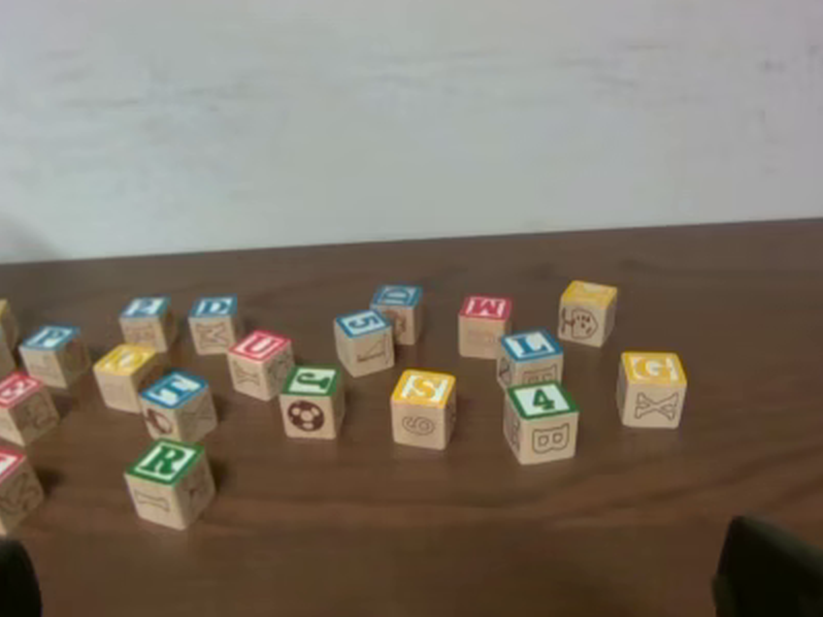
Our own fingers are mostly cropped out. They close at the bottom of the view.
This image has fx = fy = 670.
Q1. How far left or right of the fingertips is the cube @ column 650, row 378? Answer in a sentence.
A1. In the left-right direction, the cube @ column 650, row 378 is displaced from the claw by 15.2 cm right.

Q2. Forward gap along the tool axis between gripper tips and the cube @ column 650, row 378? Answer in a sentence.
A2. Looking down the gripper's axis, the fingertips are behind the cube @ column 650, row 378 by 24.6 cm.

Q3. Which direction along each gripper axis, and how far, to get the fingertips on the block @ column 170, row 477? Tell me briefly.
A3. Move 9.3 cm left, 11.8 cm down and 19.3 cm forward.

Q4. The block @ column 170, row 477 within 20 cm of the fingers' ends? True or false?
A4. False

